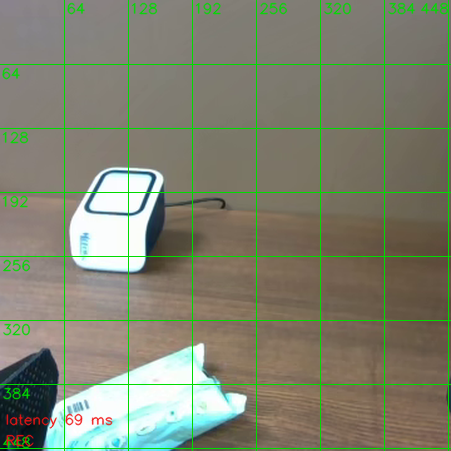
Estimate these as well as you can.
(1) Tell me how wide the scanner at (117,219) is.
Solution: 4.0 in.
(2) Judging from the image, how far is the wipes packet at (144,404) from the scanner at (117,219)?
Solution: 9.4 in.
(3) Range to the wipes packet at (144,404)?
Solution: 10.5 in.
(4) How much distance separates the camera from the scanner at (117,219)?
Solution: 17.8 in.
